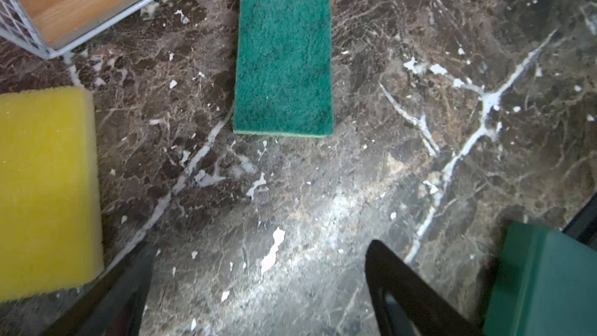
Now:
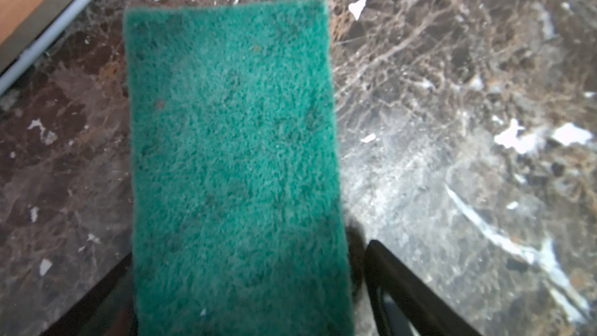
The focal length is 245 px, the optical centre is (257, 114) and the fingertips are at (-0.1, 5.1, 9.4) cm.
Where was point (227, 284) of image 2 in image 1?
[278, 87]
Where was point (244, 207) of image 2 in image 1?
[289, 55]
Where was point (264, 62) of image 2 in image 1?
out of view
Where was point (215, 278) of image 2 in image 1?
[273, 84]
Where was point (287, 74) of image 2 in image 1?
[312, 3]
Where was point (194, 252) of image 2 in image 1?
[265, 71]
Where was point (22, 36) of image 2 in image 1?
out of view
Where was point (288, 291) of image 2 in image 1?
[306, 93]
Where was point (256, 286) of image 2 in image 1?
[292, 89]
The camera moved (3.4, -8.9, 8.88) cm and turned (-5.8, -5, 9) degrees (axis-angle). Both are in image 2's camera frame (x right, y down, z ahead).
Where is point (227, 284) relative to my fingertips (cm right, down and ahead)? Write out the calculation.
Match in image 1: (278, 87)
Lens distortion: small
Without the rotation = (278, 87) rotated by (5.8, 5, -9) degrees = (294, 56)
Parallax in y = 56 - 284 = -228 px
Pixels from centre = 56 - 114 = -58 px
Depth = (focal length · move down - pixels from centre · move ahead) / parallax = (245 · (-8.9) - (-58) · 8.88) / (-228) = (-2180.5 - (-515.04)) / (-228) = -1665.46 / (-228) = 7.3 cm
Right of the camera ≈ -0.9 cm
Down from the camera ≈ 4.7 cm
From the fingertips = (right, down, depth) - fingertips = (-0.9, 4.7, 7.3) - (-0.1, 5.1, 9.4) = (-0.8, -0.4, -2.1) cm
Between the fingers? maybe
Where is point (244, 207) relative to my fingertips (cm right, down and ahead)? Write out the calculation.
Match in image 1: (289, 55)
Lens distortion: small, but non-square pixels can throw off triangulation
Depth by eye ≈ 7.9 cm
Right of the camera ≈ -0.4 cm
Down from the camera ≈ 2.8 cm
From the fingertips = (right, down, depth) - fingertips = (-0.4, 2.8, 7.9) - (-0.1, 5.1, 9.4) = (-0.3, -2.3, -1.5) cm
Between the fingers? no
